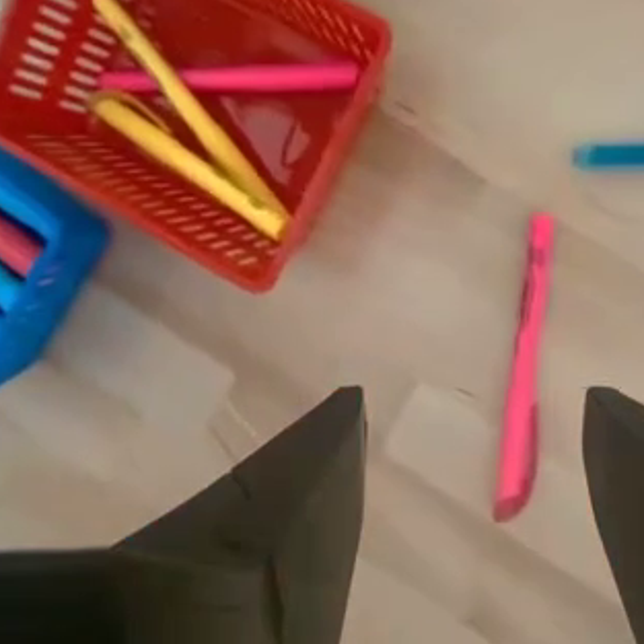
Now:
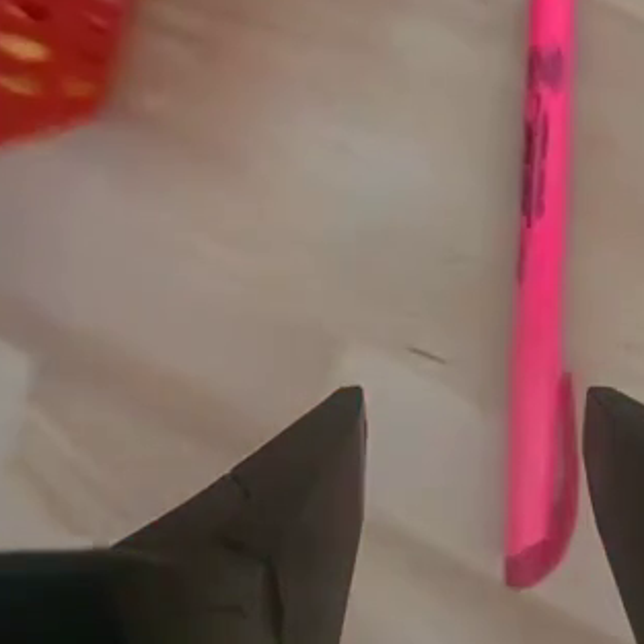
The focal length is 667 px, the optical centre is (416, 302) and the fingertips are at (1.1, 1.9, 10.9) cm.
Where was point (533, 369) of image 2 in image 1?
[518, 400]
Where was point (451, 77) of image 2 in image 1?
[488, 248]
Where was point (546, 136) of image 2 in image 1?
[534, 289]
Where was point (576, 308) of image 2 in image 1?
[542, 372]
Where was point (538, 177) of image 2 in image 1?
[529, 308]
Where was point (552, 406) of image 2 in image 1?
[526, 421]
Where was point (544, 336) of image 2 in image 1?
[525, 383]
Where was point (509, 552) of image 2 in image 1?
[496, 501]
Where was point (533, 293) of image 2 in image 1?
[522, 362]
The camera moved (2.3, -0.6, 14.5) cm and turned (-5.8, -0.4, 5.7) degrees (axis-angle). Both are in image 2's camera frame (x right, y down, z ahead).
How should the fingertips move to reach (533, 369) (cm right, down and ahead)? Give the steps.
In image 1: (518, 400)
Lens distortion: small
Without the rotation = (518, 400) rotated by (5.8, 0.4, -5.7) degrees = (528, 321)
Shift in y = 321 - 369 = -48 px
Pixels from centre = 321 - 302 = 19 px
Depth = (focal length * move down - pixels from centre * move ahead) / shift = (667 * (-0.6) - 19 * 14.5) / (-48) = (-400.2 - 275.5) / (-48) = -675.7 / (-48) = 14.1 cm
Right of the camera = (x - centre x) * depth / focal length = (533 - 416) * 14.1 / 667 = 2.5 cm
Down from the camera = (y - centre y) * depth / focal length = (369 - 302) * 14.1 / 667 = 1.4 cm
From the fingertips = (right, down, depth) - fingertips = (2.5, 1.4, 14.1) - (1.1, 1.9, 10.9) = (1.4, -0.5, 3.2) cm
Between the fingers? no
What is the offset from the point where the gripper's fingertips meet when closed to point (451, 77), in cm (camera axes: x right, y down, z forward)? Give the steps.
In image 1: (488, 248)
Lens distortion: small
Without the rotation = (488, 248) rotated by (5.8, 0.4, -5.7) degrees = (485, 172)
Shift in y = 172 - 77 = 95 px
Pixels from centre = 172 - 302 = -130 px
Depth = (focal length * move down - pixels from centre * move ahead) / shift = (667 * (-0.6) - (-130) * 14.5) / 95 = (-400.2 - (-1885)) / 95 = 1484.8 / 95 = 15.6 cm
Right of the camera = (x - centre x) * depth / focal length = (451 - 416) * 15.6 / 667 = 0.8 cm
Down from the camera = (y - centre y) * depth / focal length = (77 - 302) * 15.6 / 667 = -5.3 cm
From the fingertips = (right, down, depth) - fingertips = (0.8, -5.3, 15.6) - (1.1, 1.9, 10.9) = (-0.3, -7.2, 4.7) cm
Between the fingers? no
